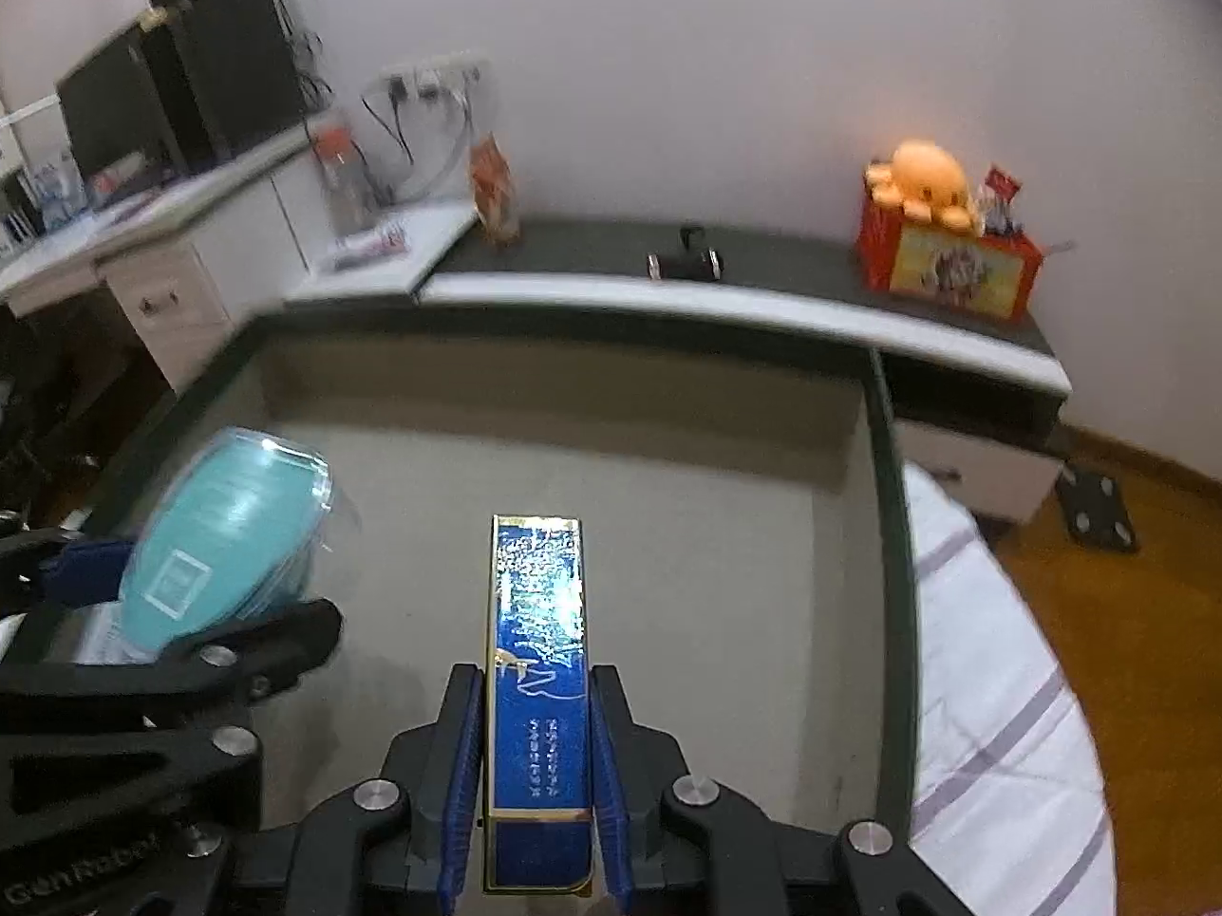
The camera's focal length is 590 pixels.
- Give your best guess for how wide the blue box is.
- I'd put it at 0.7 in.
